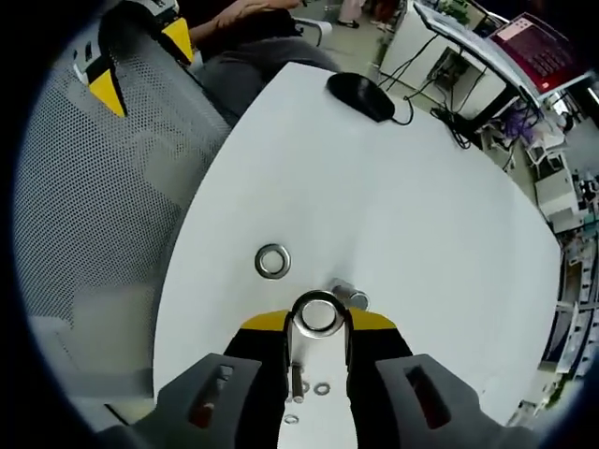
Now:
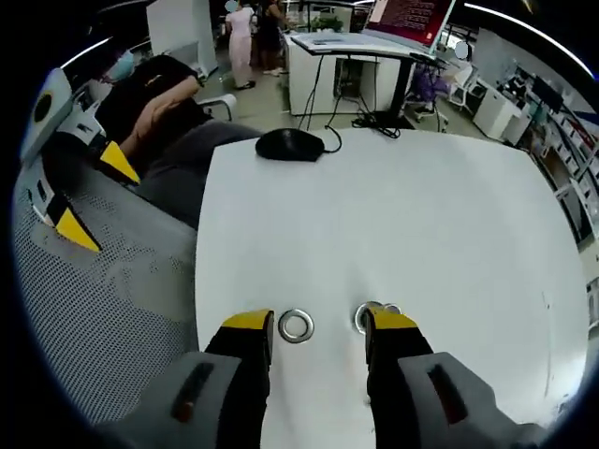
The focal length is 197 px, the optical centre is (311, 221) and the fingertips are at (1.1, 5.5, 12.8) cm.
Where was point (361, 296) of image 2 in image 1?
[342, 270]
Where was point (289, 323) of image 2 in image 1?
[268, 255]
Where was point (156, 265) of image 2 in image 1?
[182, 145]
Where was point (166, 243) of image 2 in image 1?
[196, 130]
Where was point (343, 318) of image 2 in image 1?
[315, 279]
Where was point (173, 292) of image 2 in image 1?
[183, 176]
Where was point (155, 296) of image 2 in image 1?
[167, 174]
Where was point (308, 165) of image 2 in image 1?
[369, 122]
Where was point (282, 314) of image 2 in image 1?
[266, 244]
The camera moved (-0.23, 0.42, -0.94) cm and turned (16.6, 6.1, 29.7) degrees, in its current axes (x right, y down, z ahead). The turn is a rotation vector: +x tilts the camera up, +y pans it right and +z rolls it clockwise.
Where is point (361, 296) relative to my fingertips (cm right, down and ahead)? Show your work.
Match in image 1: (342, 270)
Lens distortion: too large to triangulate
Depth ≈ 19.8 cm
Right of the camera ≈ 5.4 cm
Down from the camera ≈ 8.2 cm
From the fingertips = (right, down, depth) - fingertips = (5.4, 8.2, 19.8) - (1.1, 5.5, 12.8) = (4.3, 2.7, 7.0) cm
Would the fingertips close on that exact spot? no
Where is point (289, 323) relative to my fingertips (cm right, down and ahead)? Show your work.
Match in image 1: (268, 255)
Lens distortion: too large to triangulate
Depth ≈ 18.3 cm
Right of the camera ≈ -2.3 cm
Down from the camera ≈ 10.5 cm
From the fingertips = (right, down, depth) - fingertips = (-2.3, 10.5, 18.3) - (1.1, 5.5, 12.8) = (-3.4, 5.0, 5.5) cm
Would the fingertips close on that exact spot? no
